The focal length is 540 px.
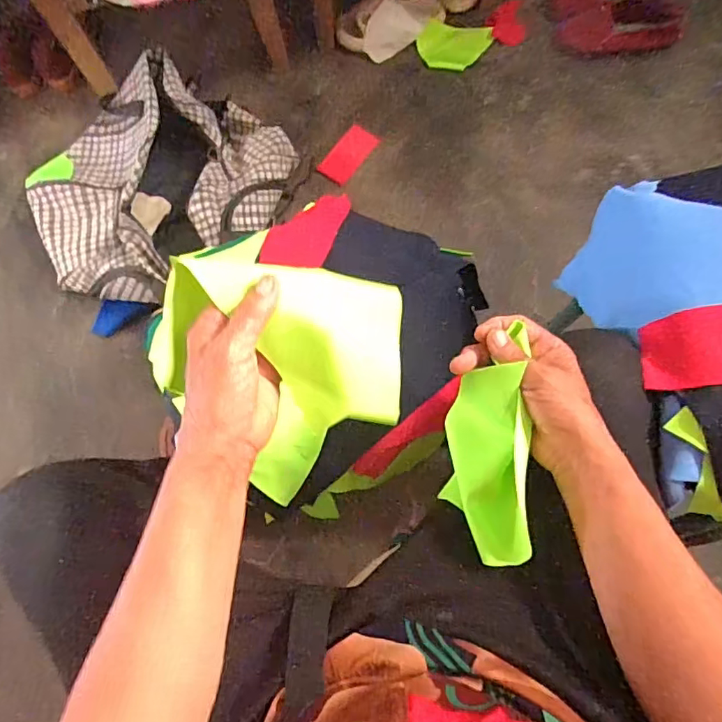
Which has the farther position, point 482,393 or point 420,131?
point 420,131

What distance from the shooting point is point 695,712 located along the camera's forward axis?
0.32 m

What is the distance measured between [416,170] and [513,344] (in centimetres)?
73.8

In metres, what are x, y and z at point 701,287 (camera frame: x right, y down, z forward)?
(0.281, -0.060, 0.444)

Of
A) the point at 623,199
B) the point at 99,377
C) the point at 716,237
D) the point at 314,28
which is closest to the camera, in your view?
the point at 716,237

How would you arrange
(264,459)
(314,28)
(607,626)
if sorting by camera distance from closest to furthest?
(607,626) < (264,459) < (314,28)

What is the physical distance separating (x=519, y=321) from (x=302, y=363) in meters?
0.18

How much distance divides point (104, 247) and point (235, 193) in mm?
249

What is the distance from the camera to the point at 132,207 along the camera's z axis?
99.5 centimetres

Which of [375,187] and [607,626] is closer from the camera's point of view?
[607,626]

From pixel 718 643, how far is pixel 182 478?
13.40 inches

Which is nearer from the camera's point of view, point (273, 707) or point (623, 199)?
point (273, 707)

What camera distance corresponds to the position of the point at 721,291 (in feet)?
1.44

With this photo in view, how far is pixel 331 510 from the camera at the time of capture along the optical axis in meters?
0.61

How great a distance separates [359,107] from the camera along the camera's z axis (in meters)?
1.10

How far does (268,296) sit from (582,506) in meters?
0.27

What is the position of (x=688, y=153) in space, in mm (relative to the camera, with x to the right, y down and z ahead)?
(586, -370, 966)

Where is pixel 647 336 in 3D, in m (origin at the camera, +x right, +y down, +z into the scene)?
(0.239, -0.020, 0.448)

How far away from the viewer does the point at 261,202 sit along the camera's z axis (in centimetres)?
95.8

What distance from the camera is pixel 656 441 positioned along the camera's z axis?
0.43m

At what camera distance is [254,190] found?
94.8 cm

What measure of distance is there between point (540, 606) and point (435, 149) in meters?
0.90

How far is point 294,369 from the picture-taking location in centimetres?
36.2
